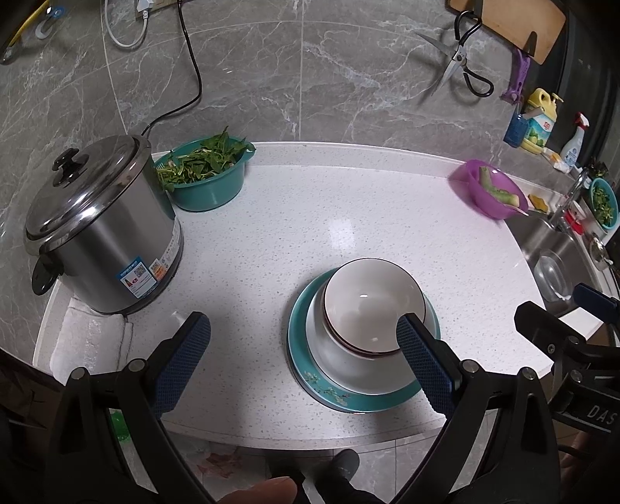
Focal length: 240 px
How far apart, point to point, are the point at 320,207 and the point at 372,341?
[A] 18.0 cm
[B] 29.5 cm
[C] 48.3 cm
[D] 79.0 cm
B

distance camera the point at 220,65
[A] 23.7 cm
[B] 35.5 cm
B

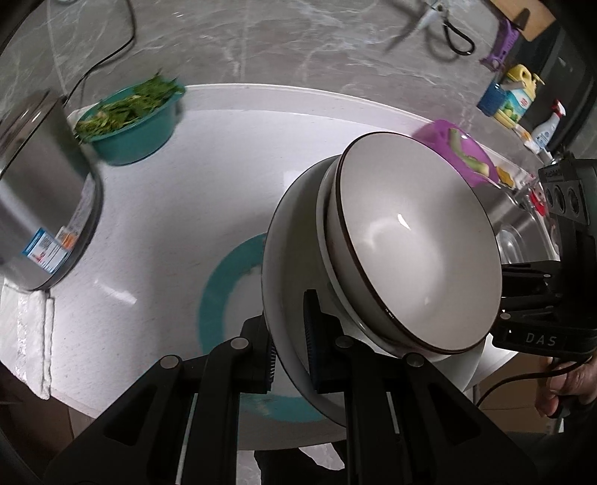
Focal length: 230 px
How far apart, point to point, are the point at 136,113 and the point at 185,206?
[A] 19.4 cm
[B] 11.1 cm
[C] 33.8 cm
A

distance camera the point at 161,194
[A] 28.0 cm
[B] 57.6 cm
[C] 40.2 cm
A

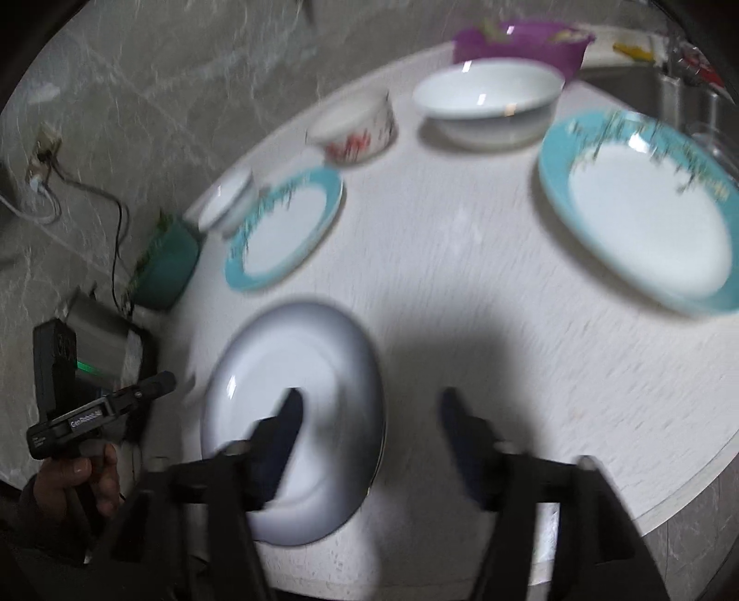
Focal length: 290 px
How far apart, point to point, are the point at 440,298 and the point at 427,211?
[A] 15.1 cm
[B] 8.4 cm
B

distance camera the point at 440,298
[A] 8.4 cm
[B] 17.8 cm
B

